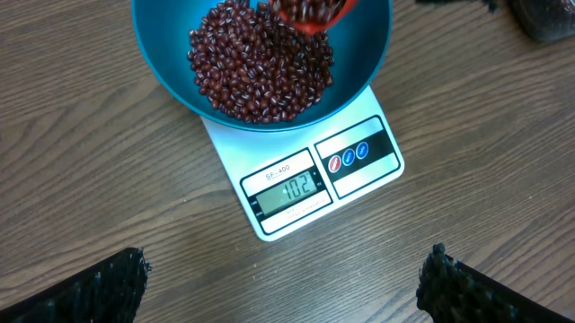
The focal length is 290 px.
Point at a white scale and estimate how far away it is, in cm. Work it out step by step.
Location: (300, 170)
Edges: (232, 182), (382, 112)
Span in pixels = √((382 - 232)² + (182 - 112)²) = 166 px
Real span ≈ 15.1 cm
Depth = focal length × real span / span in pixels = 290 × 15.1 / 166 = 26.4 cm
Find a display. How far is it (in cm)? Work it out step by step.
Location: (294, 188)
Edges: (260, 205), (313, 181)
Span in pixels = √((313 - 260)² + (205 - 181)²) = 58 px
Real span ≈ 5.2 cm
Depth = focal length × real span / span in pixels = 290 × 5.2 / 58 = 26.0 cm
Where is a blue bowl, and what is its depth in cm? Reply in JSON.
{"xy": [164, 18], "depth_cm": 21.1}
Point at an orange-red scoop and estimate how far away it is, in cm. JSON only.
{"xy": [310, 28], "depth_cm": 16.4}
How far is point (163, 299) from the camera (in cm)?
25.8
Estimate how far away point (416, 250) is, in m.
0.282
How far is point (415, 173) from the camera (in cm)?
29.0
